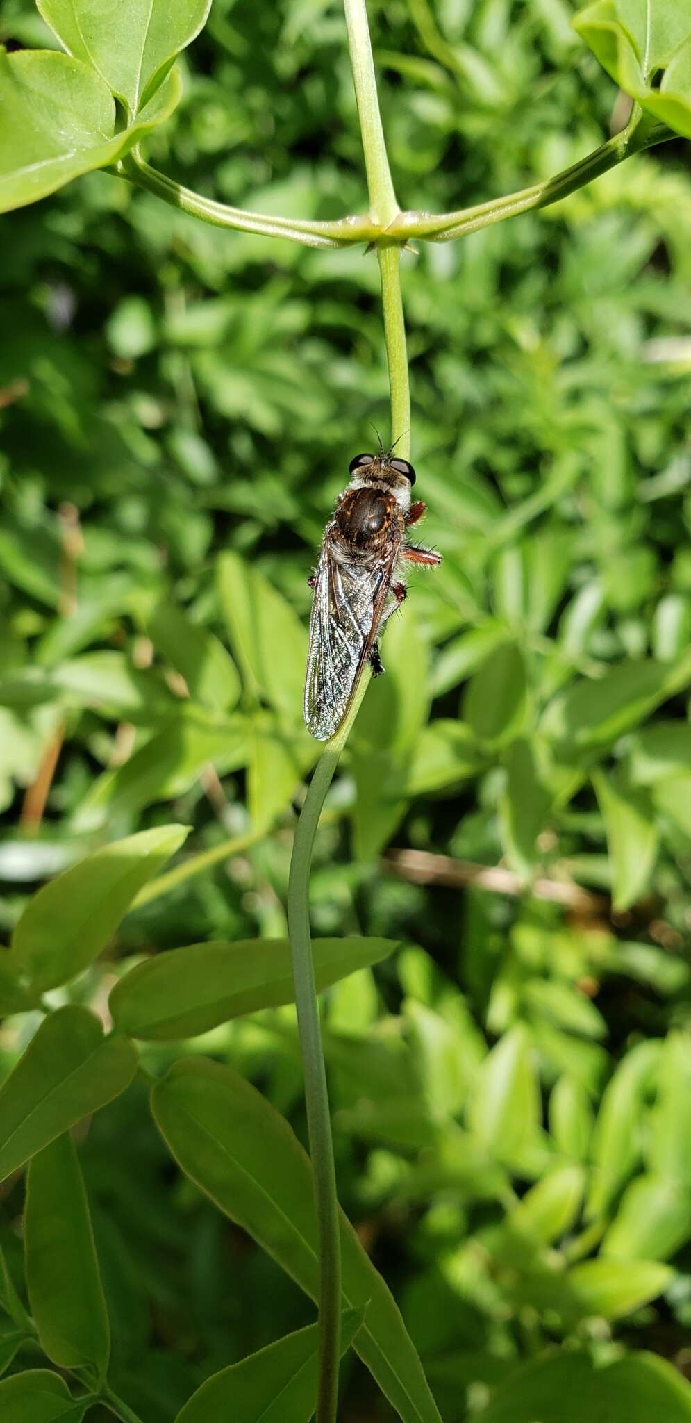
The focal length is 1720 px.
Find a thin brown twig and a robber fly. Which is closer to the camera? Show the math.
Thin brown twig: at (487, 878), depth ≈ 26.4 cm
Robber fly: at (358, 582), depth ≈ 15.7 cm
Comparison: 15.7 < 26.4
Closer: robber fly
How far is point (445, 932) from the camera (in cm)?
28.7
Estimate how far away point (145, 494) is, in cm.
25.2
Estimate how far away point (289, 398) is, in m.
0.242
